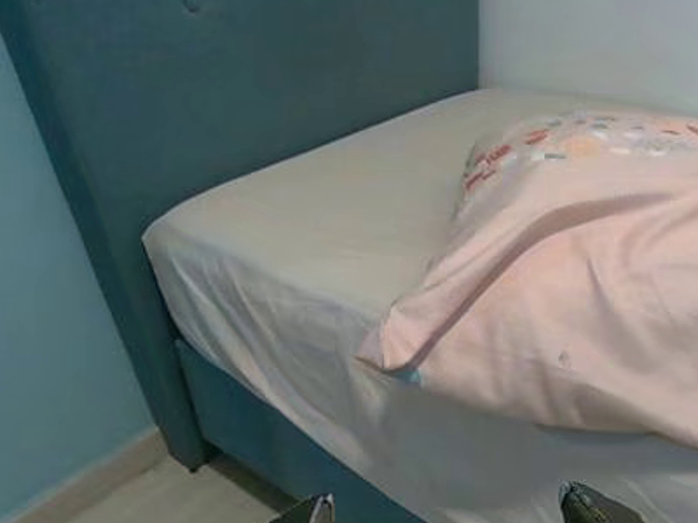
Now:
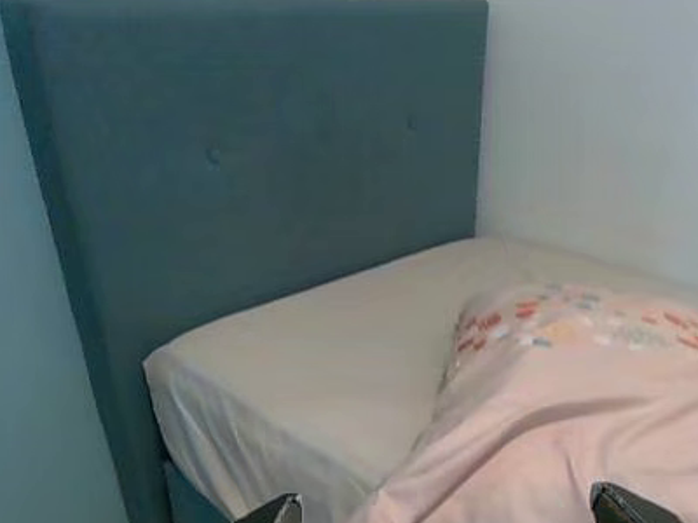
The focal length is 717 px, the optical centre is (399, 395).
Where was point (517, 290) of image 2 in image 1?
[526, 121]
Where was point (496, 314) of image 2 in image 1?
[505, 145]
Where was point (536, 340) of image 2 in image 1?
[548, 155]
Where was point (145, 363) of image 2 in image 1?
[144, 238]
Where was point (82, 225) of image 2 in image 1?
[59, 88]
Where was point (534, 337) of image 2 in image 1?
[546, 153]
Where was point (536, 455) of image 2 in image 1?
[554, 262]
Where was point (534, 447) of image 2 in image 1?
[552, 253]
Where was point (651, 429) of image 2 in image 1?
[677, 225]
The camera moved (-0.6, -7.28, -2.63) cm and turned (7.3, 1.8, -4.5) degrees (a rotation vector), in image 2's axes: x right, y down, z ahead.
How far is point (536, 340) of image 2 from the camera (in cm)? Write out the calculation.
Match in image 1: (548, 155)
Lens distortion: small
Corrected for the turn = (548, 155) rotated by (-7.3, -1.8, 4.5) degrees = (534, 265)
Shift in y = 265 − 340 = -75 px
Pixels from centre = 265 − 395 = -130 px
Depth = (focal length × move down − pixels from centre × move ahead) / shift = (717 × (-7.28) − (-130) × (-2.63)) / (-75) = (-5219.76 − 341.9) / (-75) = -5561.66 / (-75) = 74.2 cm
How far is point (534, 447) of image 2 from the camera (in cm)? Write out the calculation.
Match in image 1: (552, 253)
Lens distortion: small
Corrected for the turn = (552, 253) rotated by (-7.3, -1.8, 4.5) degrees = (533, 358)
Shift in y = 358 − 447 = -89 px
Pixels from centre = 358 − 395 = -37 px
Depth = (focal length × move down − pixels from centre × move ahead) / shift = (717 × (-7.28) − (-37) × (-2.63)) / (-89) = (-5219.76 − 97.31) / (-89) = -5317.07 / (-89) = 59.7 cm
